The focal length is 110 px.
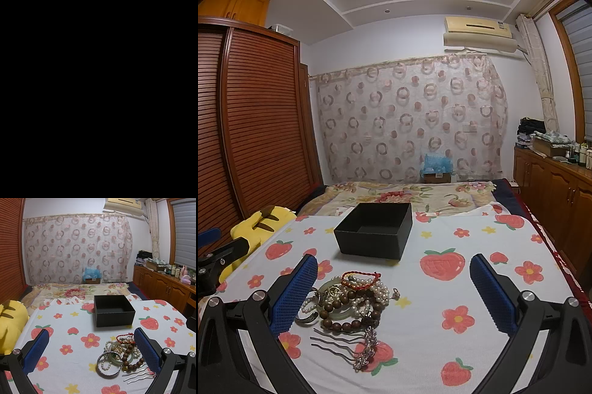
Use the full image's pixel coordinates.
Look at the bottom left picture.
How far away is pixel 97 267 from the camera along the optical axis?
2207 mm

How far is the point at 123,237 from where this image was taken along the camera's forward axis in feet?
6.509

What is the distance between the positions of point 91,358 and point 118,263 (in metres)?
2.207

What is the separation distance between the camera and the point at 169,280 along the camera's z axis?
131.0 centimetres

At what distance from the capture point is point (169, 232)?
56.31 inches

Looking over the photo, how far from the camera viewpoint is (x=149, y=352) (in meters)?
0.073

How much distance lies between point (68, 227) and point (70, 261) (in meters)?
0.756

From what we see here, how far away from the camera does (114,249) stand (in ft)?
6.814

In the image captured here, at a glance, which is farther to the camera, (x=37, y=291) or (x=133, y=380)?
(x=37, y=291)

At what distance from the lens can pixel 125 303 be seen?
0.416 meters

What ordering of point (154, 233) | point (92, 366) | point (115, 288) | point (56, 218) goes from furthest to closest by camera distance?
point (154, 233)
point (56, 218)
point (115, 288)
point (92, 366)

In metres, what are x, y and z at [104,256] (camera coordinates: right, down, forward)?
(0.145, -0.829, 2.133)

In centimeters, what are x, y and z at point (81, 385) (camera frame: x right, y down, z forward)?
(-3.1, 18.8, 16.0)

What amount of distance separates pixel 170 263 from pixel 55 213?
252.3cm

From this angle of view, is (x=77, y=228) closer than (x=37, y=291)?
No

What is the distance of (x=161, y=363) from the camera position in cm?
5.5

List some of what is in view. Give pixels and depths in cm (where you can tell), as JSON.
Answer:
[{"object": "yellow plush toy", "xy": [4, 328], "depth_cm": 35.2}, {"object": "silver bangle", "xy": [109, 364]}, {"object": "empty open black box", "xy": [114, 311]}, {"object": "floral bedspread", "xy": [78, 290], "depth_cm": 134.0}]

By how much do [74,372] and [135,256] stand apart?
250.2 cm
